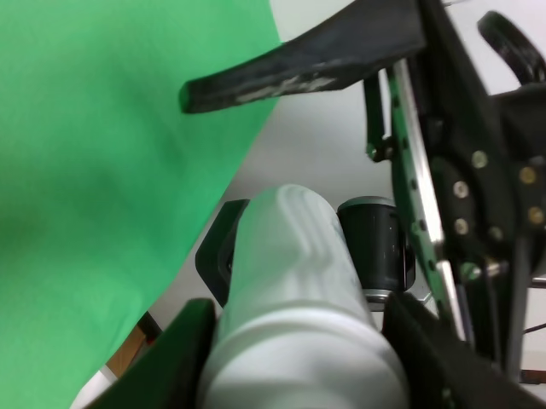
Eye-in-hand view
* **depth margin the spot at pixel (136, 21) over the spot at pixel (69, 129):** 68 millimetres
* **distance between the spot at pixel (40, 121) and the spot at pixel (56, 252):** 88 millimetres
* **the spot at pixel (290, 117) distance from viewpoint:** 784 millimetres
* **camera depth of the spot at pixel (65, 24):** 371 millimetres
